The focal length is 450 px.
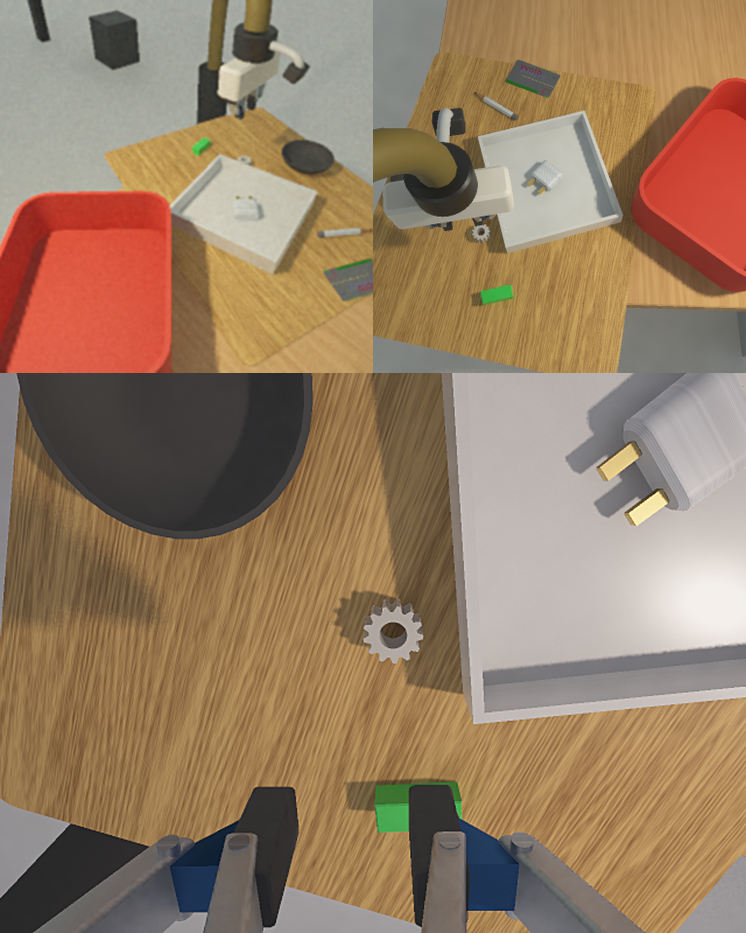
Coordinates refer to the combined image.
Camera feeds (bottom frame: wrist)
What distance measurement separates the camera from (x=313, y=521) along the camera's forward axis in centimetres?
19.8

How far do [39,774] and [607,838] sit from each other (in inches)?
12.39

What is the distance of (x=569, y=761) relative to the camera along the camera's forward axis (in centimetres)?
23.5

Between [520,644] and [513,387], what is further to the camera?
[520,644]

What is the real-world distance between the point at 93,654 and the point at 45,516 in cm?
6.5

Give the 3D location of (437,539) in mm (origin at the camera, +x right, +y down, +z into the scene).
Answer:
(29, -50, 198)

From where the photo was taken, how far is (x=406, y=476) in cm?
19.0

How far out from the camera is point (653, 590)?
19.9 cm

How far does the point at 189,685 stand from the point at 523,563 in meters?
0.17

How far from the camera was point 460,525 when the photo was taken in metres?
0.17

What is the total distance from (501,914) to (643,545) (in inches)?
8.84

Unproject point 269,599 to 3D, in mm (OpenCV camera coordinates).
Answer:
(-47, -25, 211)

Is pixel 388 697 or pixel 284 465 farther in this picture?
pixel 388 697

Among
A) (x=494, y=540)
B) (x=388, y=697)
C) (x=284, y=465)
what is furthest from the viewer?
(x=388, y=697)

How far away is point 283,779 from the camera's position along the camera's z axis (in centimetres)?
24.5

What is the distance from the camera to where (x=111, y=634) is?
0.22 metres

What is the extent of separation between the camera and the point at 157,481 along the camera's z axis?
186mm
